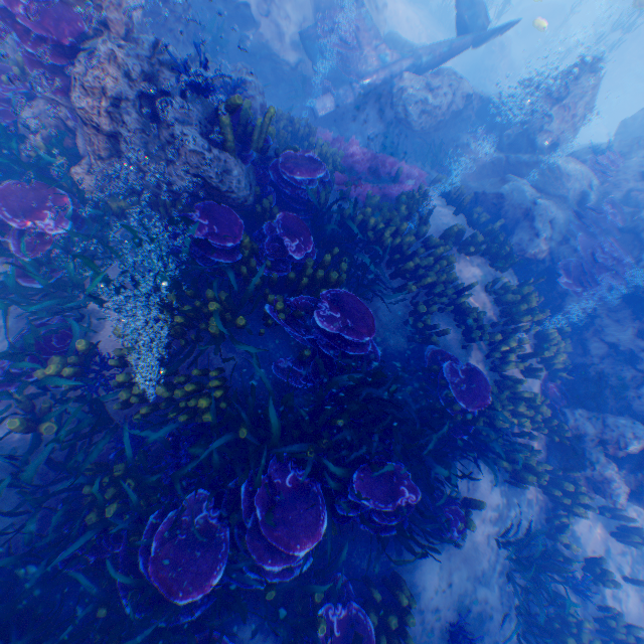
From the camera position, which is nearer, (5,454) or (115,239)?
(5,454)

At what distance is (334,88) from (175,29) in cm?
576

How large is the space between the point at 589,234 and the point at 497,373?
653 centimetres

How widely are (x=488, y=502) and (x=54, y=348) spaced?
8.54 metres

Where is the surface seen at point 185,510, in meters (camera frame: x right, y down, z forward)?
(-1.77, 2.45, 4.19)

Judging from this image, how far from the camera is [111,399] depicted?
4949 mm

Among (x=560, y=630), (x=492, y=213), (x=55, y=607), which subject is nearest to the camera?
(x=55, y=607)

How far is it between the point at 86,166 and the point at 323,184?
4.35m

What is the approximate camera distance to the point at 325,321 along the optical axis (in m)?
4.70

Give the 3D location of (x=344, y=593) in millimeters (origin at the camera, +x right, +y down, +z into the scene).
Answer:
(333, 3994, 4742)

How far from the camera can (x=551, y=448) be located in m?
7.88

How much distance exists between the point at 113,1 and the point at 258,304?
4962 mm

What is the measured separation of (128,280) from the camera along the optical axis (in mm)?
5406

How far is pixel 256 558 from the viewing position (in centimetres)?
411

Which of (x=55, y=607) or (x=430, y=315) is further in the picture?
(x=430, y=315)

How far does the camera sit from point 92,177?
5.23 meters

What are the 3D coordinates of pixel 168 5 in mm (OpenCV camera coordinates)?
(-3727, -7686, 7820)

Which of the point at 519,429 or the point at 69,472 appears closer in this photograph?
the point at 69,472

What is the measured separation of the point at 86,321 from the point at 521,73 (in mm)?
34210

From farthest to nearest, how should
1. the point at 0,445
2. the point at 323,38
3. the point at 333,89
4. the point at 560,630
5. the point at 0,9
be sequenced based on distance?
the point at 333,89 > the point at 323,38 > the point at 560,630 > the point at 0,9 > the point at 0,445

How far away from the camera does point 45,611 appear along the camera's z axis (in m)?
4.02

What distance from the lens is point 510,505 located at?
718cm

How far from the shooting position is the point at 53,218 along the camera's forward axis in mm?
4941
